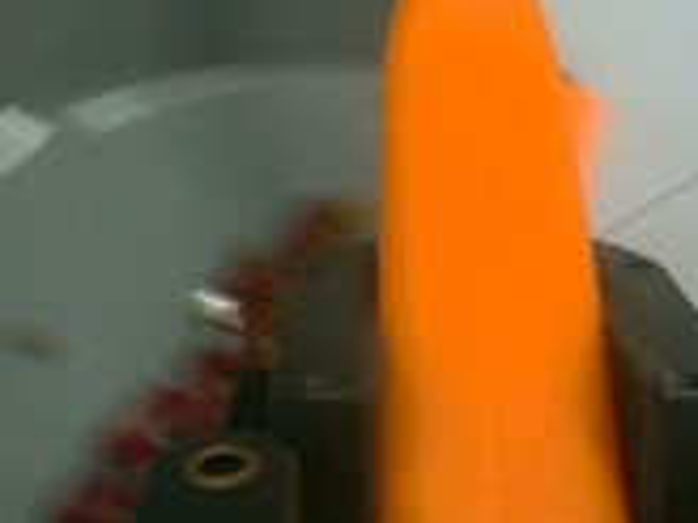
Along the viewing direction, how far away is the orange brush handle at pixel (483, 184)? 0.100 meters.
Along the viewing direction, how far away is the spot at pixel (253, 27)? 0.220 meters.
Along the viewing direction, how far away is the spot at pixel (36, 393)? 0.178 meters.
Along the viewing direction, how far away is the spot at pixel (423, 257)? 0.094 meters.
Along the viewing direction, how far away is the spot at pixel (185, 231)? 0.199 meters.
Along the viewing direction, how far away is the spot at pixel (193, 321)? 0.186 meters.
